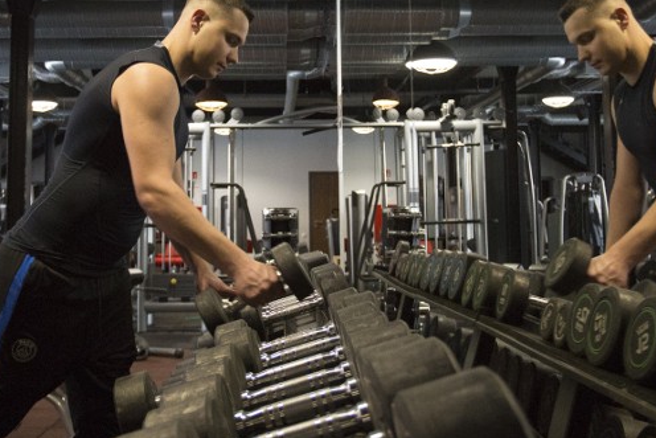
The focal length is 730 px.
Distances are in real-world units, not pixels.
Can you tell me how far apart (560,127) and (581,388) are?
1287 cm

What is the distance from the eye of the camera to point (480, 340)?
209cm

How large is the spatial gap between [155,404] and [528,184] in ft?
22.4

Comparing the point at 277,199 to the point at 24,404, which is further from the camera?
the point at 277,199

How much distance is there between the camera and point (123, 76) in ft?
5.17

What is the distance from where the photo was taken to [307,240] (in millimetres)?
11535

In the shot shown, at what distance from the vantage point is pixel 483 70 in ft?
33.2

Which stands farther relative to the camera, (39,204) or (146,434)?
(39,204)

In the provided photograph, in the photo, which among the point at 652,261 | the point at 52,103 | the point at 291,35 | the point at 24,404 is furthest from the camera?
the point at 52,103

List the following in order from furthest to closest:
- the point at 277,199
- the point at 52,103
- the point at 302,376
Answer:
the point at 277,199 > the point at 52,103 > the point at 302,376

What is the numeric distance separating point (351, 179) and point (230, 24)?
9.50 metres

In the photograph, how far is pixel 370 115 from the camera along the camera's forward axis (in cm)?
1147

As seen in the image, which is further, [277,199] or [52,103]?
[277,199]

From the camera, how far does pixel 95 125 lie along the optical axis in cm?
162

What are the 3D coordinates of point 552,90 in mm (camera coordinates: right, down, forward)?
(2652, -1516, 8496)

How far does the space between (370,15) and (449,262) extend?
397 centimetres

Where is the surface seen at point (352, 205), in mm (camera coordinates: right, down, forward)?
(173, -91, 5046)

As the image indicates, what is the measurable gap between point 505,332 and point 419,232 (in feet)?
12.0

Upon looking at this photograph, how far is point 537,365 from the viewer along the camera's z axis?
1979 mm

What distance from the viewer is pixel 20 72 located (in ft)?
19.7

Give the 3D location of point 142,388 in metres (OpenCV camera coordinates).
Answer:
(-0.27, 0.25, 1.09)

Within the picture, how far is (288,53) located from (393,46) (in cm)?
115

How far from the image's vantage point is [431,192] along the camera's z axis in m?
6.59
